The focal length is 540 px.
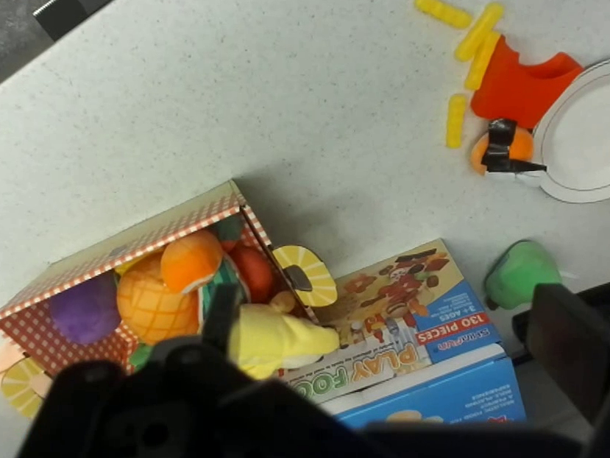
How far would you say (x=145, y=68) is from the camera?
46.9 centimetres

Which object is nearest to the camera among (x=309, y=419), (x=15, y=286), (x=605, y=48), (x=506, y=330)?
(x=309, y=419)

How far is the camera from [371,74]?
49.6 centimetres

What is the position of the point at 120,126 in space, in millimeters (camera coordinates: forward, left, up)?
(496, 172, 96)

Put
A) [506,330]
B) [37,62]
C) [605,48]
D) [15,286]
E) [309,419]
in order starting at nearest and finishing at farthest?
[309,419] → [37,62] → [605,48] → [15,286] → [506,330]

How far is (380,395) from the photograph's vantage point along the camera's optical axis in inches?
18.61

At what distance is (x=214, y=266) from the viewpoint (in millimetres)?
449

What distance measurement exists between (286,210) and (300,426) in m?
0.484

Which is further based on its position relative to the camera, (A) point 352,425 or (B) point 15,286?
(B) point 15,286

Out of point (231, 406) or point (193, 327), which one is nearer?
point (231, 406)

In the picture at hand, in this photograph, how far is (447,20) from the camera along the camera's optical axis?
0.474 m

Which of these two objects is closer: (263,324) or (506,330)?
(263,324)

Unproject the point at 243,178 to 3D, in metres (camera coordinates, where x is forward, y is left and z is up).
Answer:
(0.541, 0.062, 0.051)

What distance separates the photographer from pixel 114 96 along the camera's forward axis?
479 mm

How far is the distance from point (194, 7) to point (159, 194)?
0.605 feet

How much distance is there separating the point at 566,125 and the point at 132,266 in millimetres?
447

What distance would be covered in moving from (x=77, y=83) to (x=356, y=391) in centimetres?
37.0

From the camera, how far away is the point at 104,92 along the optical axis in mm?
477

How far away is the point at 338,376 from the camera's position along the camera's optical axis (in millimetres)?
503

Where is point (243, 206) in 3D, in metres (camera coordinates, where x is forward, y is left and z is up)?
(0.453, 0.052, 0.019)

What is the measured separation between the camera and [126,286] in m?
0.511

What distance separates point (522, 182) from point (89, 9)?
1.512 ft

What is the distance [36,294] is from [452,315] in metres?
0.380
